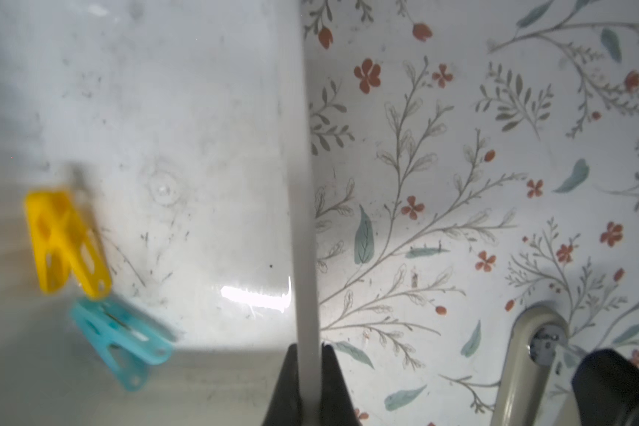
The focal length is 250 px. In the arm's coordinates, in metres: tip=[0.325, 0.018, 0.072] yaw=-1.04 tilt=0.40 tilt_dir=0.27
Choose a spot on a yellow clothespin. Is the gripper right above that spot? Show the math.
Yellow clothespin: at (66, 242)
Spot straight below the gripper: (305, 295)
Gap right in the picture ≈ -0.112 m
Gap up in the picture ≈ 0.038 m
Picture right, in the arm's axes = (cos(yaw), sin(yaw)) = (cos(-1.04), sin(-1.04)) = (0.506, -0.862)
Picture up, in the arm's axes = (-sin(yaw), cos(yaw)) = (0.862, 0.506)
Move = gap right × picture right + gap up × picture up = -0.112 × (0.506, -0.862) + 0.038 × (0.862, 0.506) = (-0.024, 0.116) m
Goal = tip + move = (0.325, 0.018) + (-0.024, 0.116) = (0.301, 0.134) m
Distance to move = √((-0.024)² + 0.116²) = 0.118 m
Lined up (within 0.02 m)? 0.118 ≥ 0.02, so no
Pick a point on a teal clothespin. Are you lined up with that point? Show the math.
Teal clothespin: at (123, 342)
Spot straight below the gripper: (305, 295)
Gap right in the picture ≈ -0.100 m
Gap up in the picture ≈ -0.017 m
Picture right, in the arm's axes = (cos(yaw), sin(yaw)) = (cos(-1.04), sin(-1.04)) = (0.506, -0.862)
Picture up, in the arm's axes = (-sin(yaw), cos(yaw)) = (0.862, 0.506)
Move = gap right × picture right + gap up × picture up = -0.100 × (0.506, -0.862) + (-0.017) × (0.862, 0.506) = (-0.065, 0.078) m
Goal = tip + move = (0.325, 0.018) + (-0.065, 0.078) = (0.260, 0.096) m
Distance to move = √((-0.065)² + 0.078²) = 0.102 m
Lined up (within 0.02 m)? 0.102 ≥ 0.02, so no
